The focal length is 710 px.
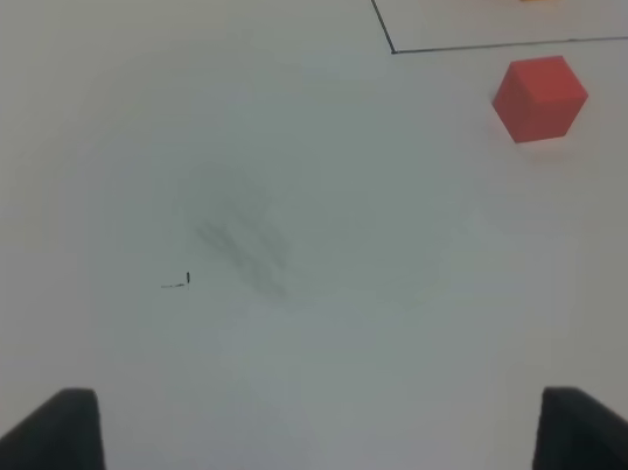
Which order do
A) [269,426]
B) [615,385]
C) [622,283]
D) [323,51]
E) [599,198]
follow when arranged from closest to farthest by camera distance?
[269,426]
[615,385]
[622,283]
[599,198]
[323,51]

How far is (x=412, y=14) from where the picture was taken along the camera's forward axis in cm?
60.2

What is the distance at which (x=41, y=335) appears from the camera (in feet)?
1.242

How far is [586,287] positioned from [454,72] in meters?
0.207

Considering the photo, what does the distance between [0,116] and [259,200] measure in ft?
0.613

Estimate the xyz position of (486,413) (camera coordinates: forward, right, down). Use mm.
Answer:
(376, 90, 93)

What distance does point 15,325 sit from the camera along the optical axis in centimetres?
38.1

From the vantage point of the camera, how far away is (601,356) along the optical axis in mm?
406

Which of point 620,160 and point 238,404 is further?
point 620,160

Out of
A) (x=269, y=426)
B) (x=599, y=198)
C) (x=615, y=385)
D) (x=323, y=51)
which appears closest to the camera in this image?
(x=269, y=426)

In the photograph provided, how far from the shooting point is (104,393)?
0.361m

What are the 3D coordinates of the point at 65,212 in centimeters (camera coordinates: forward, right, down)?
(43.2, -15.1, -1.4)

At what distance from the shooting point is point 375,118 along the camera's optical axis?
515 millimetres

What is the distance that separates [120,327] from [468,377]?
0.191 m

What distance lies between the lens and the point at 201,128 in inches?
19.30

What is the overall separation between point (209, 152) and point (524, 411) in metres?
0.254

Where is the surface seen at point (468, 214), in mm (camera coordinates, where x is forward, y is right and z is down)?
(465, 101, -14)

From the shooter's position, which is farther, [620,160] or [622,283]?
[620,160]

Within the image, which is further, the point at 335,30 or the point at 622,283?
the point at 335,30

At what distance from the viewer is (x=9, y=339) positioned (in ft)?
1.231

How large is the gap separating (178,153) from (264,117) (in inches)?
2.76

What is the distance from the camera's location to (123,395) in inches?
14.25

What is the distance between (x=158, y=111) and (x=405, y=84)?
0.187m
